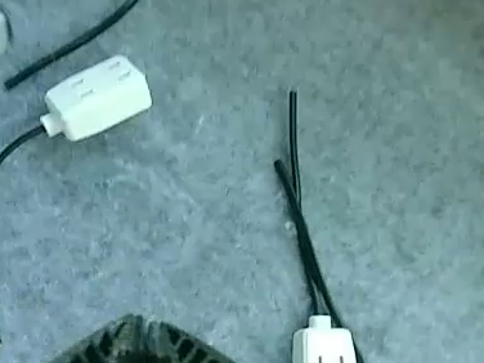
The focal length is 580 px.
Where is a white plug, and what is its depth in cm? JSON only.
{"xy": [108, 92], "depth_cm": 29.1}
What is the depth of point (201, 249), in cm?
31.4
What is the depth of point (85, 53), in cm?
32.1
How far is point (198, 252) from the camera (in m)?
0.313
